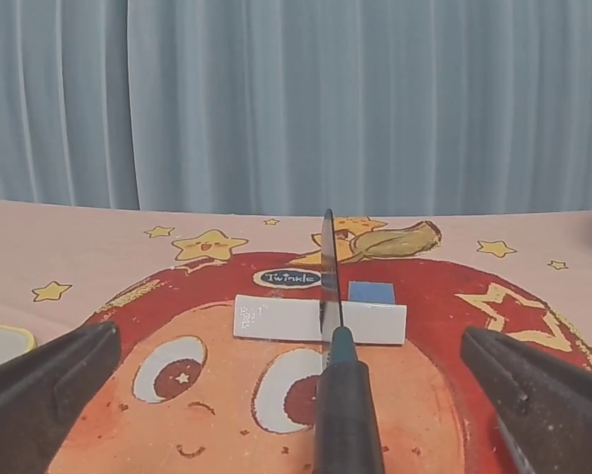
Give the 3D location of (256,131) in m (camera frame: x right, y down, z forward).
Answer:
(-0.105, -0.275, 0.933)

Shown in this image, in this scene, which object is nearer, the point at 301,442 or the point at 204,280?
the point at 301,442

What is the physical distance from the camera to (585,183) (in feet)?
2.836

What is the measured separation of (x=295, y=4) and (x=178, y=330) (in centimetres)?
81.8

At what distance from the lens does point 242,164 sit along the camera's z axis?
98.6cm

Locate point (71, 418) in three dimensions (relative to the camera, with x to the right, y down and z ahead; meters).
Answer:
(-0.054, 0.047, 0.079)

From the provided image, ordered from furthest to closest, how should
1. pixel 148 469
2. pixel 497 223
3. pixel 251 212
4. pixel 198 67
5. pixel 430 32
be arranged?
pixel 251 212 > pixel 198 67 > pixel 430 32 > pixel 497 223 > pixel 148 469

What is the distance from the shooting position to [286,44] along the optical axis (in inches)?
32.00

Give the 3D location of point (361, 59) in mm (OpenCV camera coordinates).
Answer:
(163, -426, 807)

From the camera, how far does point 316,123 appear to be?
889mm

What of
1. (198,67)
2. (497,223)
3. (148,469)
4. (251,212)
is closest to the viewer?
(148,469)

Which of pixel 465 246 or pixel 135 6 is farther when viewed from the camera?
pixel 135 6

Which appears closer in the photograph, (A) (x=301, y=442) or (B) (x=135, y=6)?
(A) (x=301, y=442)

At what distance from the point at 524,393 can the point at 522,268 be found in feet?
0.950

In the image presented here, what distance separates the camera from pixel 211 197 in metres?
0.980

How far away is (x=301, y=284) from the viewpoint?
32.2 cm

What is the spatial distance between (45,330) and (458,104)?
919 mm

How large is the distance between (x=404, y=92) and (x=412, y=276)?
65.0 centimetres

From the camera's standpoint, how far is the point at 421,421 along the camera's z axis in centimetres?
18.5

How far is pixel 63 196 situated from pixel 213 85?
0.669 m

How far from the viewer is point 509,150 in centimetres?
84.0

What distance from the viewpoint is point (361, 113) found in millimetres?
856

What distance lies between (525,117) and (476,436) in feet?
2.984
